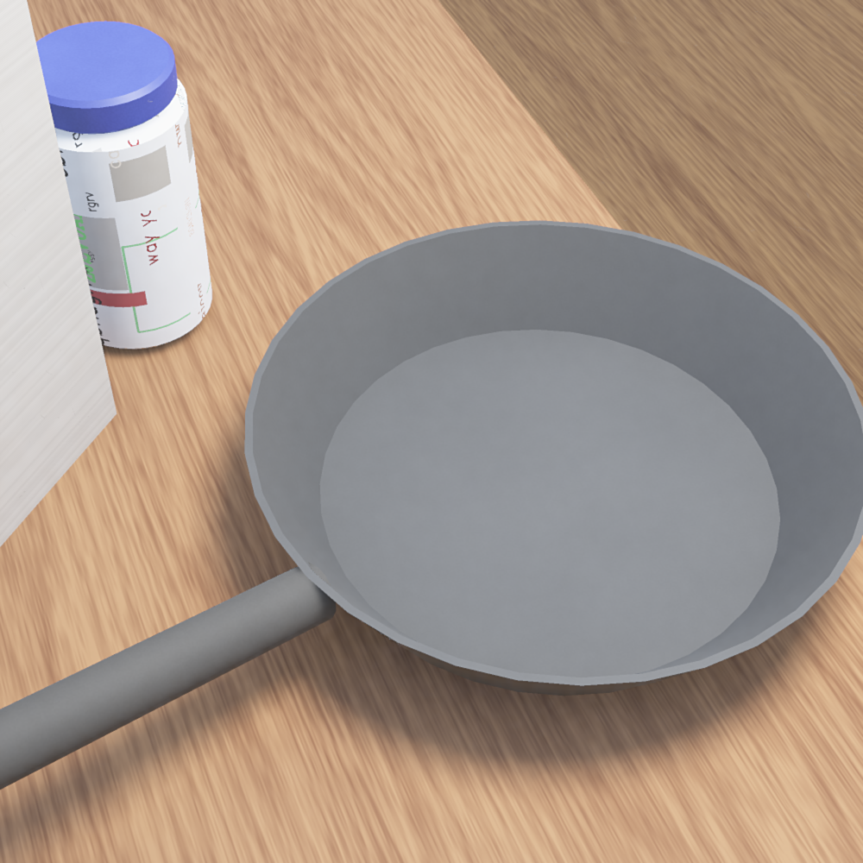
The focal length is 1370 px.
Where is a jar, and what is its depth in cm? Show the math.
Pixel: (129, 179)
Edge pixels: (100, 21), (170, 340)
Apparent span = √((170 − 100)² + (340 − 21)²) = 327 px
Real span ≈ 13.7 cm
Depth = focal length × real span ÷ apparent span = 1370 × 13.7 ÷ 327 = 57.4 cm
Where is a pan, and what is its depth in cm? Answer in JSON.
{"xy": [519, 475], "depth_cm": 55.8}
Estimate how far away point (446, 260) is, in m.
0.601
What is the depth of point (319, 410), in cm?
56.6
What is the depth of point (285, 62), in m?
0.770
